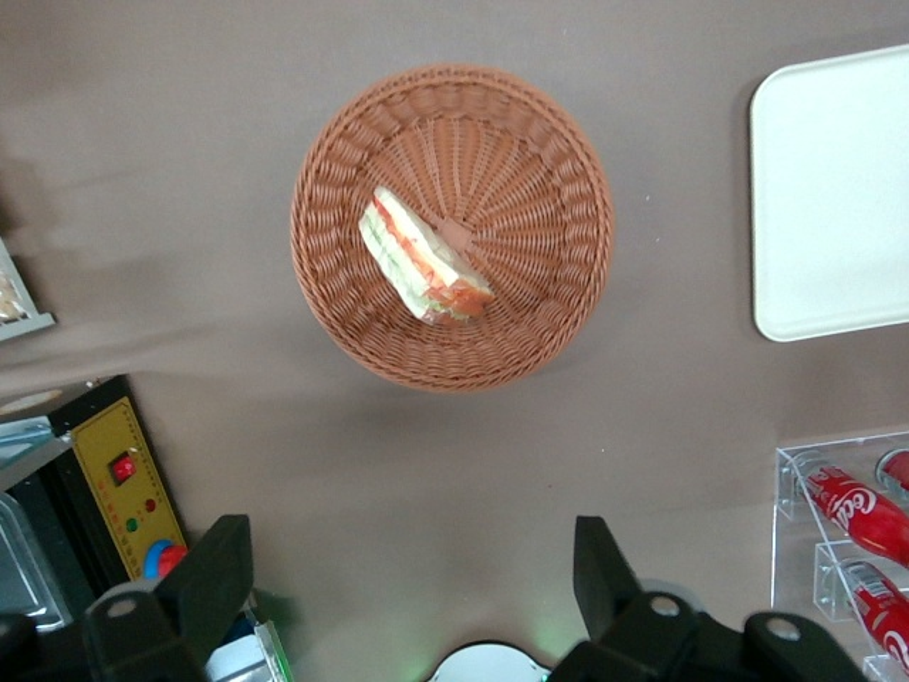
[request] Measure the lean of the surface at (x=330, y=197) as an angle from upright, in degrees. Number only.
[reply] 35
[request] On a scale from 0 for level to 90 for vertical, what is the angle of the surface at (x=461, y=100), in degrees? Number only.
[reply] 58
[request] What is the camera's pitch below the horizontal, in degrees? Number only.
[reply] 74
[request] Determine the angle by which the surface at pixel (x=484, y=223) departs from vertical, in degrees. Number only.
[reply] 87
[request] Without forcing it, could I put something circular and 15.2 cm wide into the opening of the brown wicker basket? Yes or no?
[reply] yes
